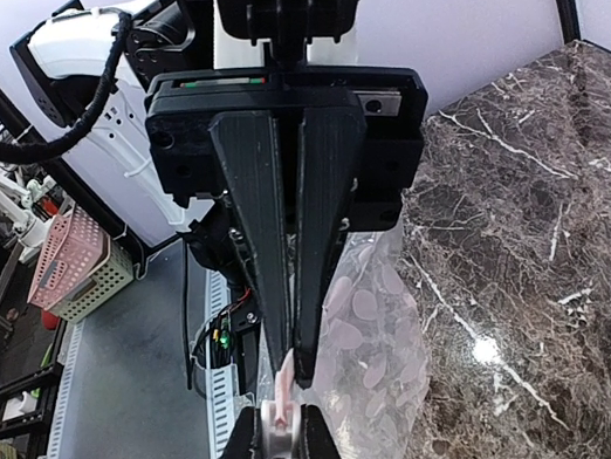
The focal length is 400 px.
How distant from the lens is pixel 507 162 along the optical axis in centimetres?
51.0

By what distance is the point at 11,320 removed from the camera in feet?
8.86

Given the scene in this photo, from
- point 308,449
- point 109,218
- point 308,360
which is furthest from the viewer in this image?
point 109,218

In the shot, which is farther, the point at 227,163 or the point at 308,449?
the point at 227,163

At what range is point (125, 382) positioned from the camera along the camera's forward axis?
1.864 feet

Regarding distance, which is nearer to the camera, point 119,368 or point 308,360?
point 308,360

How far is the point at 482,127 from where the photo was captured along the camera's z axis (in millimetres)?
580

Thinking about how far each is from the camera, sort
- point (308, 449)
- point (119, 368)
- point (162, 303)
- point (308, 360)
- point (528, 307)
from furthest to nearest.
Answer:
point (162, 303)
point (119, 368)
point (528, 307)
point (308, 360)
point (308, 449)

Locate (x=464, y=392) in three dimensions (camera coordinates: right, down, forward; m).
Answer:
(0.155, 0.158, 0.348)

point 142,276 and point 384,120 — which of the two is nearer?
point 384,120

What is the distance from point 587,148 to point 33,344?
9.830ft

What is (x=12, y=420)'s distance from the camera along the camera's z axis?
1.941ft

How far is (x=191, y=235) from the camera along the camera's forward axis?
0.48 metres

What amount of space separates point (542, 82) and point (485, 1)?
17.8 cm

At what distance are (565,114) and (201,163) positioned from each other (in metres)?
0.59

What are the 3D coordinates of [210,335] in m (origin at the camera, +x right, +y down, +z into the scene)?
(-0.137, 0.154, 0.558)

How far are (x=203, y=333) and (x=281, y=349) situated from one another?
503 mm

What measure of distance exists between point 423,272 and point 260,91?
0.39m

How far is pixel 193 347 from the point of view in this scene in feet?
1.82

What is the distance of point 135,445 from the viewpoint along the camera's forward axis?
0.47 meters

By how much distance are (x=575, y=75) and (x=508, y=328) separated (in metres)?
0.48

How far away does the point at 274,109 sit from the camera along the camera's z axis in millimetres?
118

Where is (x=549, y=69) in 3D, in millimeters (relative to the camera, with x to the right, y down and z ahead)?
(442, -280, 591)
